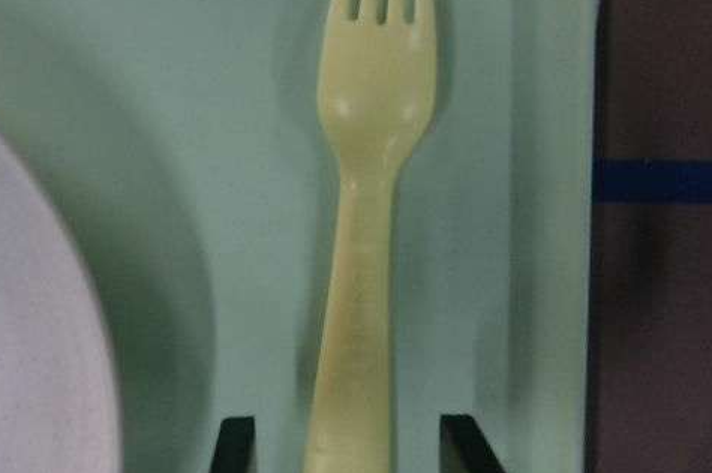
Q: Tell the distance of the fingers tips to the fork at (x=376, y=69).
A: Approx. 9.0 centimeters.
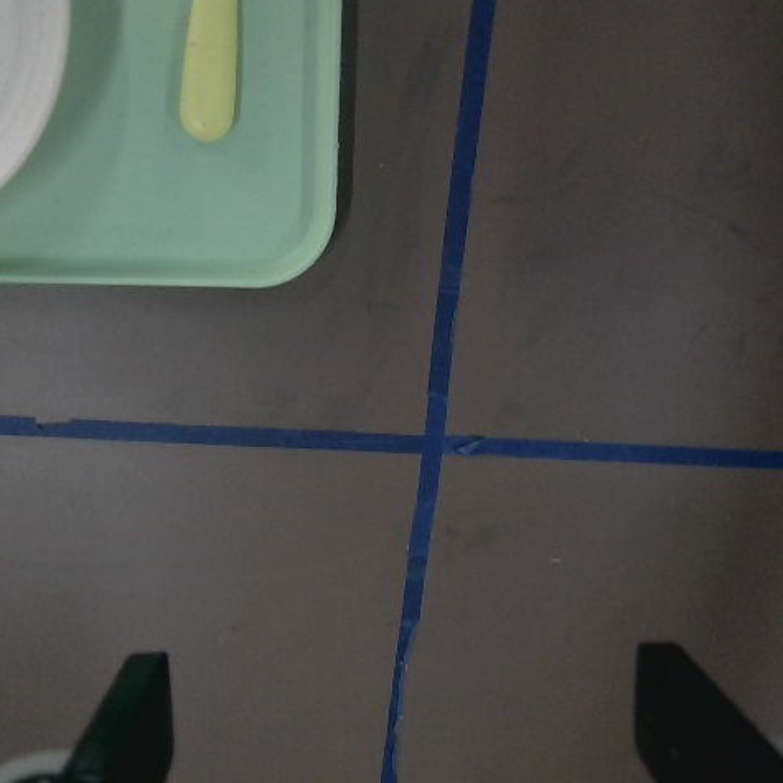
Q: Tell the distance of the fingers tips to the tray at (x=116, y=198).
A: Approx. 24.2 centimeters.
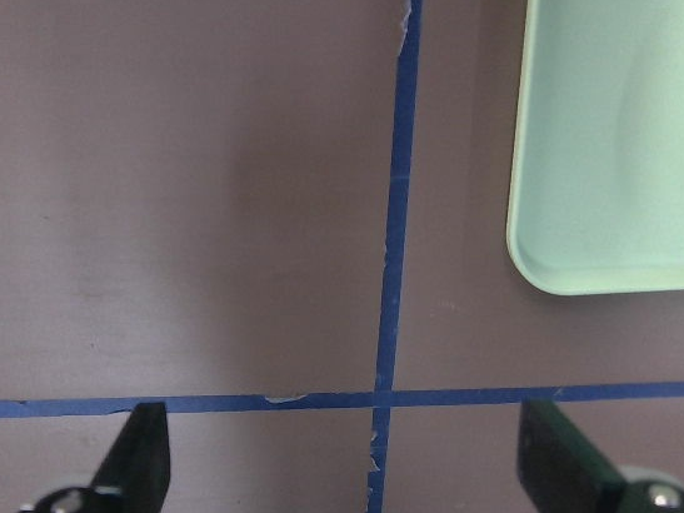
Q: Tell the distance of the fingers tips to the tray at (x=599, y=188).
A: Approx. 20.8 centimeters.
